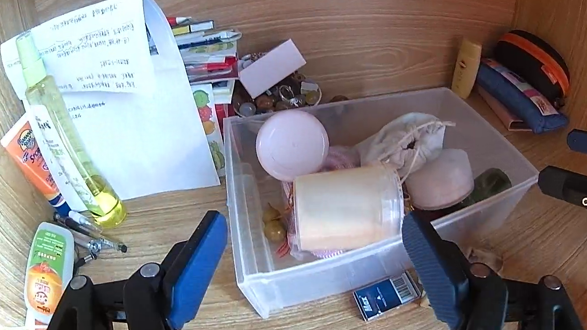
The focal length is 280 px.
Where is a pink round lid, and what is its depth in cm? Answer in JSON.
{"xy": [291, 144], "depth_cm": 22.8}
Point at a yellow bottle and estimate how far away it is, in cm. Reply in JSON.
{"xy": [109, 201], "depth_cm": 22.4}
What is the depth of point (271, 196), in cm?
26.7
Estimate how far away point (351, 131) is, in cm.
29.8
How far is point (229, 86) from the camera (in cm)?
26.1
